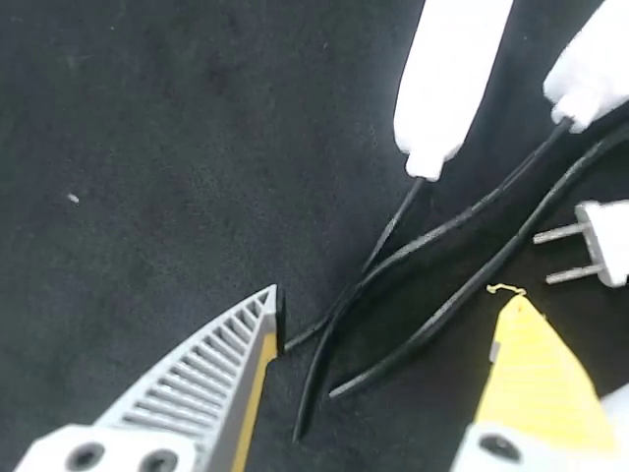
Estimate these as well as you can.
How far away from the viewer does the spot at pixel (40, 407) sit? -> 6.5 inches
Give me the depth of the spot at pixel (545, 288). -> 5.5 inches
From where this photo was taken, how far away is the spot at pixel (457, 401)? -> 5.7 inches
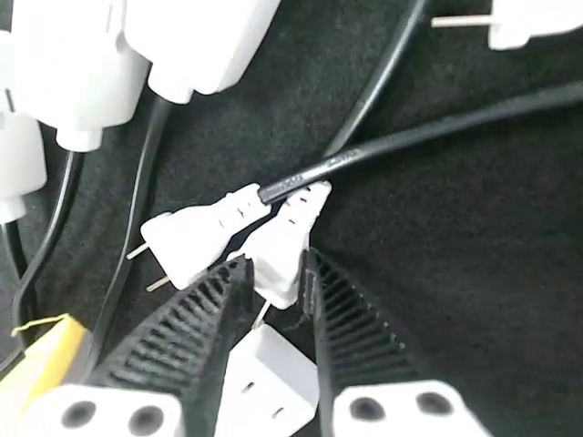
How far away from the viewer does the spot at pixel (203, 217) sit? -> 4.9 inches
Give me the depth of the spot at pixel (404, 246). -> 4.6 inches
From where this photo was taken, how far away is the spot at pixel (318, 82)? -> 4.2 inches
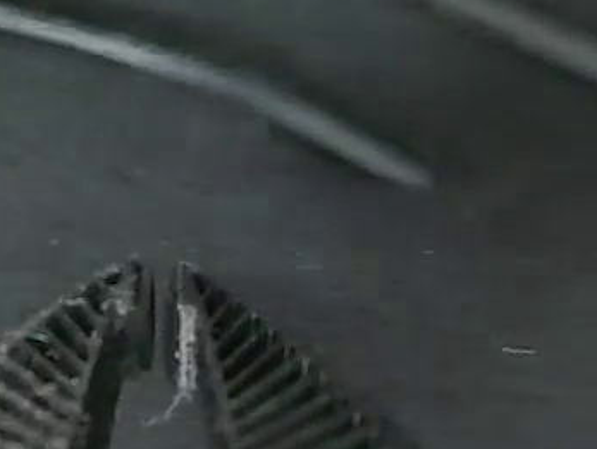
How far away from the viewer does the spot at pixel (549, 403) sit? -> 7.3 inches
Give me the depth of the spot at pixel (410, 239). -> 6.4 inches
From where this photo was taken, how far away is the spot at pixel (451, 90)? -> 5.8 inches
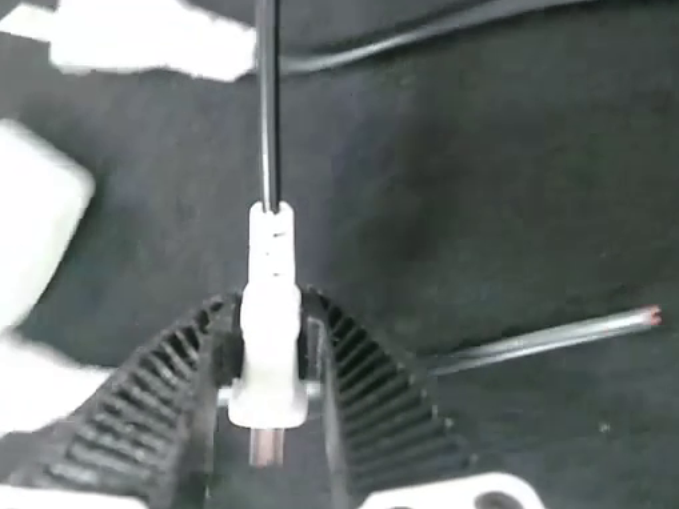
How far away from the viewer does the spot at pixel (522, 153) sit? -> 5.2 inches
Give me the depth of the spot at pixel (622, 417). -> 5.7 inches
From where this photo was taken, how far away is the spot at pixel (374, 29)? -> 5.1 inches
